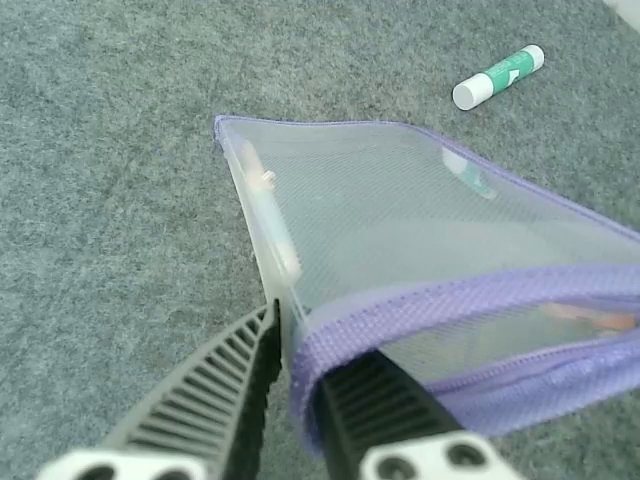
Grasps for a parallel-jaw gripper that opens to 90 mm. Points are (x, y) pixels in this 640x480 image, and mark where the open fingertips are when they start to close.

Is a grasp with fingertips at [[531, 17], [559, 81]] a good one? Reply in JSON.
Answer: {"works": false, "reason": "misses"}

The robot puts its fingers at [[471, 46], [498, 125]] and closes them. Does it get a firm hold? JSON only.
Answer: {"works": true}

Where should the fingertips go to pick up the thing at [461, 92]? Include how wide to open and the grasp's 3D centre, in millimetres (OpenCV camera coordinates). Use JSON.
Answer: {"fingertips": [[486, 55], [511, 100]], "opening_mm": 41, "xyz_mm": [144, -130, 362]}

